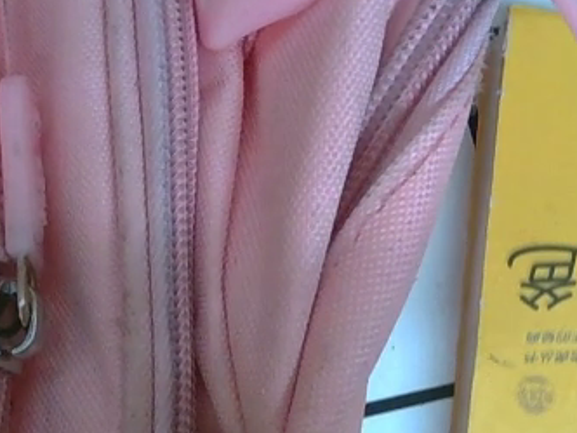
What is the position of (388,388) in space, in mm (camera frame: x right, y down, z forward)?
(28, 48, 188)

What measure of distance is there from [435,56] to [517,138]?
0.10 m

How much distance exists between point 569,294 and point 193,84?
12.7 cm

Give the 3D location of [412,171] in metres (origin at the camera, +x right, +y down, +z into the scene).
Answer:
(0.016, -0.006, 0.089)

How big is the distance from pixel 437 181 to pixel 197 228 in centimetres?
3.3

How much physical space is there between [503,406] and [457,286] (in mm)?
36

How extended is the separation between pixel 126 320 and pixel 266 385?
0.85 inches

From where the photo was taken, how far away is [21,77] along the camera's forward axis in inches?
3.95

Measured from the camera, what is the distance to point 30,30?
10.2 cm

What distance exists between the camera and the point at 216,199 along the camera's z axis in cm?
9.5

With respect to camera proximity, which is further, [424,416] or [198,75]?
[424,416]

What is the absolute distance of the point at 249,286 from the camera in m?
0.09

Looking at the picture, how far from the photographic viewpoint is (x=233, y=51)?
0.330ft

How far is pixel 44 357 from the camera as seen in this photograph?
0.10 metres

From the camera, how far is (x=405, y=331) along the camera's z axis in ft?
0.63

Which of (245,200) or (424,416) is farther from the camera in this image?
(424,416)

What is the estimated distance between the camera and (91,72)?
0.10m

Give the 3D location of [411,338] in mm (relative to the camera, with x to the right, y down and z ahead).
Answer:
(34, 34, 192)

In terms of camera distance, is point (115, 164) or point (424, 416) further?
point (424, 416)

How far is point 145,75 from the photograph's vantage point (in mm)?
96

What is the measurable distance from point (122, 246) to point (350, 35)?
0.133 ft
